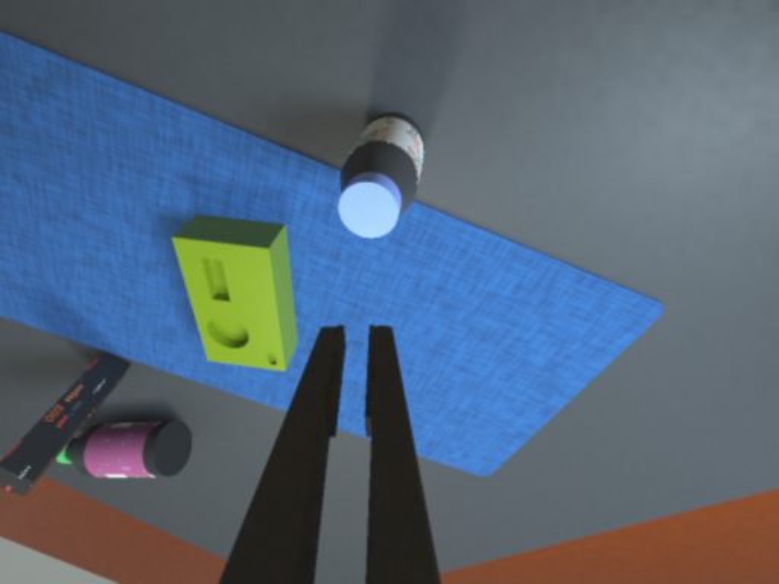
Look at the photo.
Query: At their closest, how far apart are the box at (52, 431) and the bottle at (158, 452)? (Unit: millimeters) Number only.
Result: 56
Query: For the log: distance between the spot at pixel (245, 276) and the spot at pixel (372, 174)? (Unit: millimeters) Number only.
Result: 162
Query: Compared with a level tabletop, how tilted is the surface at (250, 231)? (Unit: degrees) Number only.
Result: 90
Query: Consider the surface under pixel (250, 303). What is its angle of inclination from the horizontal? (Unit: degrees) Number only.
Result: 0
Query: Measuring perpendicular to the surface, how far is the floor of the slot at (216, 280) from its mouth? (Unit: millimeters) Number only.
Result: 9
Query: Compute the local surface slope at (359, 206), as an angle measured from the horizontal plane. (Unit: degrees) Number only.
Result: 0
